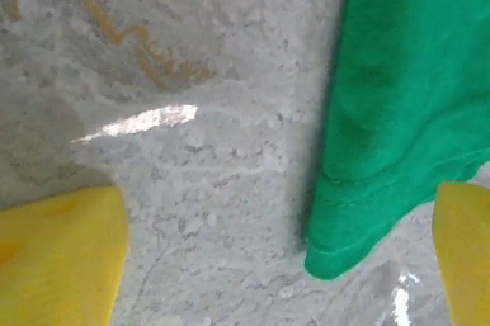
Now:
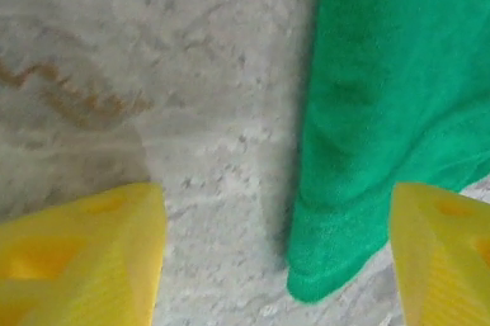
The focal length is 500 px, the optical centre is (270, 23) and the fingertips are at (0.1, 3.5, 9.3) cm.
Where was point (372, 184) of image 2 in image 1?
[388, 164]
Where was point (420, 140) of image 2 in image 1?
[423, 131]
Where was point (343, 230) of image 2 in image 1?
[361, 206]
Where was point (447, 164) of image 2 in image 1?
[442, 160]
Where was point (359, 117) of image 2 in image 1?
[381, 97]
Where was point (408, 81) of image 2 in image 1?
[418, 71]
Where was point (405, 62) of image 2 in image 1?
[419, 52]
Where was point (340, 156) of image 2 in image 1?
[363, 134]
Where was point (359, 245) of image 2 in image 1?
[373, 224]
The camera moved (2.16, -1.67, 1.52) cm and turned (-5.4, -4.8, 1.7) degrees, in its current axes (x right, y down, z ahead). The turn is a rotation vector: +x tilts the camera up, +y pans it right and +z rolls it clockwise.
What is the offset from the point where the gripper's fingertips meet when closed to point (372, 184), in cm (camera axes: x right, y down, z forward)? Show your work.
In image 1: (388, 164)
Lens distortion: small
Without the rotation = (388, 164) rotated by (5.4, 4.8, -1.7) degrees = (434, 113)
Disparity in y = 113 - 184 = -71 px
Pixels from centre = 113 - 23 = 90 px
Depth = (focal length * move down - pixels from centre * move ahead) / disparity = (500 * (-1.67) - 90 * 1.52) / (-71) = (-835 - 136.8) / (-71) = -971.8 / (-71) = 13.7 cm
Right of the camera = (x - centre x) * depth / focal length = (372 - 270) * 13.7 / 500 = 2.8 cm
Down from the camera = (y - centre y) * depth / focal length = (184 - 23) * 13.7 / 500 = 4.4 cm
Offset = (right, down, depth) - fingertips = (2.8, 4.4, 13.7) - (0.1, 3.5, 9.3) = (2.7, 0.9, 4.4) cm
Would the fingertips close on that exact spot? no
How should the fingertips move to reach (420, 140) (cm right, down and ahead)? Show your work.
In image 1: (423, 131)
Lens distortion: small
Without the rotation = (423, 131) rotated by (5.4, 4.8, -1.7) degrees = (470, 80)
Disparity in y = 80 - 140 = -60 px
Pixels from centre = 80 - 23 = 57 px
Depth = (focal length * move down - pixels from centre * move ahead) / disparity = (500 * (-1.67) - 57 * 1.52) / (-60) = (-835 - 86.64) / (-60) = -921.64 / (-60) = 15.4 cm
Right of the camera = (x - centre x) * depth / focal length = (420 - 270) * 15.4 / 500 = 4.6 cm
Down from the camera = (y - centre y) * depth / focal length = (140 - 23) * 15.4 / 500 = 3.6 cm
Offset = (right, down, depth) - fingertips = (4.6, 3.6, 15.4) - (0.1, 3.5, 9.3) = (4.5, 0.1, 6.1) cm
Would the fingertips close on that exact spot? no
